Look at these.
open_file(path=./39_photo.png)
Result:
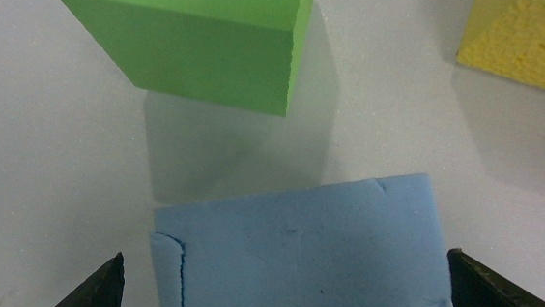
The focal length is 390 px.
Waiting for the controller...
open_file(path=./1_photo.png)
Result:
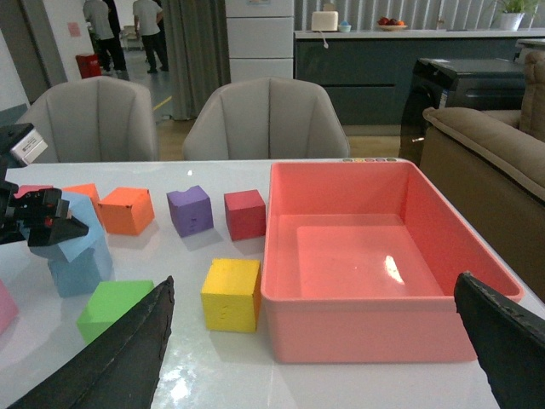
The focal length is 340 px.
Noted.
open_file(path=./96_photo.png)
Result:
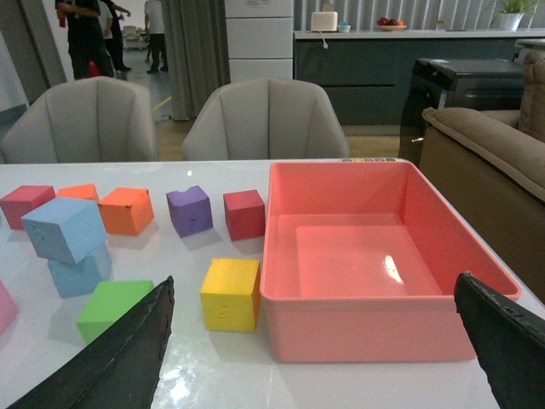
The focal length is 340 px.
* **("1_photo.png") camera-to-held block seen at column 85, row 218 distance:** 41.7 cm
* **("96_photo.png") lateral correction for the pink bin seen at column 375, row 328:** right by 9.2 cm
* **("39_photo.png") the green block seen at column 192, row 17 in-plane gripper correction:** left by 1.9 cm, up by 5.6 cm
